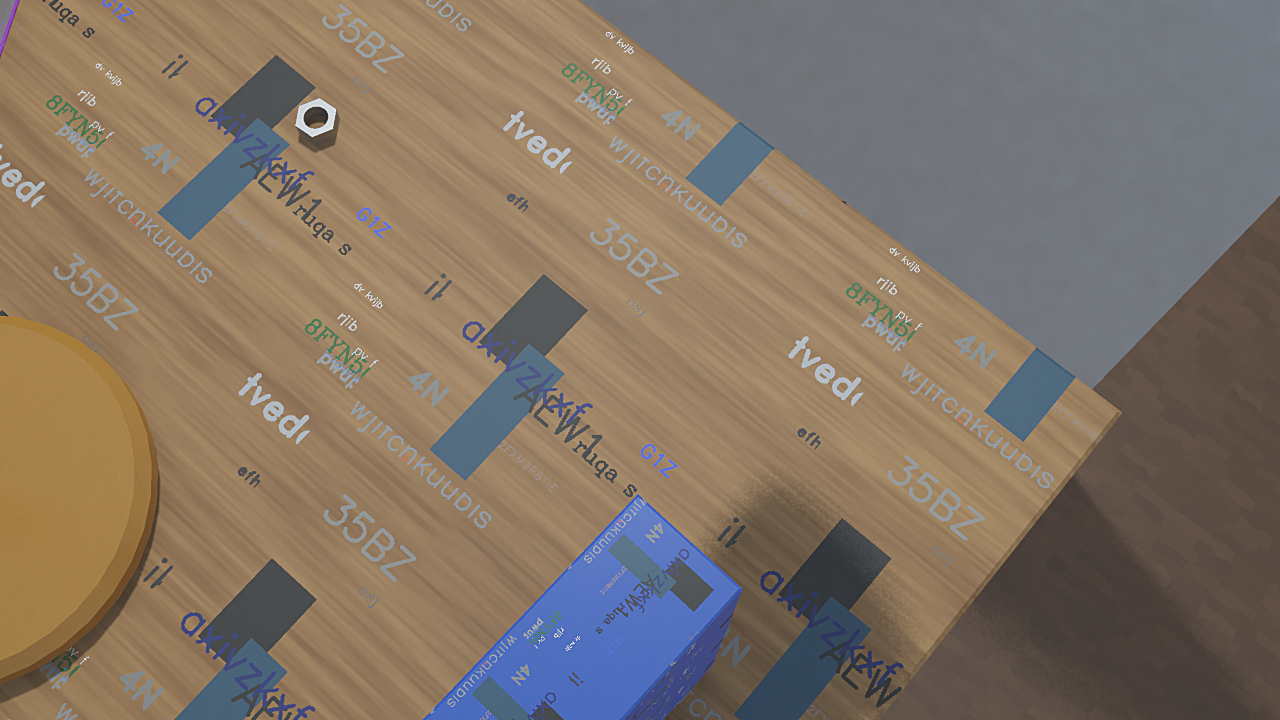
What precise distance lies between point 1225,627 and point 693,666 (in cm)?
113.0

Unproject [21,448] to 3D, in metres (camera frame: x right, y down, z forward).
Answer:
(-0.240, 0.034, 0.570)

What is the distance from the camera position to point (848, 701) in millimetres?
558

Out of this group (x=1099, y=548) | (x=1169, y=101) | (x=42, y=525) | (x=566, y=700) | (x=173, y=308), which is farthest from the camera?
(x=1099, y=548)

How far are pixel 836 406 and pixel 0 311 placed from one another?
0.346 m

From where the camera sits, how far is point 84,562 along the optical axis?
556 millimetres

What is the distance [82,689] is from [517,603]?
16.7 centimetres

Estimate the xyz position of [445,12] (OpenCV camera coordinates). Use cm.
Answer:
(-8.6, -15.4, 65.4)

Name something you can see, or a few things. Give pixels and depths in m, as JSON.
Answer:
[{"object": "nut", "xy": [313, 112], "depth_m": 0.633}]

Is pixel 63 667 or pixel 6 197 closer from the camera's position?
pixel 63 667

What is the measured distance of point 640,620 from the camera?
0.401m

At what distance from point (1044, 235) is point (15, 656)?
0.845 meters

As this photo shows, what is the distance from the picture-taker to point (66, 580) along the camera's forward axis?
55.4cm

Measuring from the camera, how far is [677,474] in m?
0.586

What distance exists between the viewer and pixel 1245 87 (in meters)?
0.866

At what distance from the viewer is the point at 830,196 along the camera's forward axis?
62.6 cm

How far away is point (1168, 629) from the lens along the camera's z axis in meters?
1.441

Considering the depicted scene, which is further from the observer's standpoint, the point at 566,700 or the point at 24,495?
the point at 24,495
